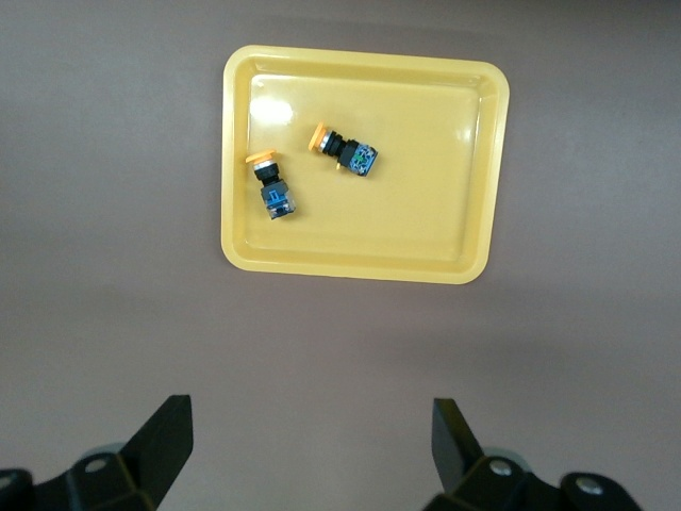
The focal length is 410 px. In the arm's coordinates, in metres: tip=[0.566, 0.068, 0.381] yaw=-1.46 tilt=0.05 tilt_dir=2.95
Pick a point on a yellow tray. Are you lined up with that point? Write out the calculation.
Yellow tray: pixel (412, 220)
Going straight down, the gripper lands at: (336, 256)
Gap right in the image ≈ 0.100 m
Gap up in the image ≈ 0.045 m
Image right, in the arm's axes = (cos(yaw), sin(yaw)) = (cos(-1.46), sin(-1.46)) = (0.111, -0.994)
Image up, in the arm's axes = (-sin(yaw), cos(yaw)) = (0.994, 0.111)
Move = gap right × image right + gap up × image up = 0.100 × (0.111, -0.994) + 0.045 × (0.994, 0.111) = (0.056, -0.094) m
Target = tip + move = (0.566, 0.068) + (0.056, -0.094) = (0.622, -0.026) m
Length of the move = √(0.056² + (-0.094)²) = 0.109 m
Lined up (within 0.02 m)? 0.109 ≥ 0.02, so no
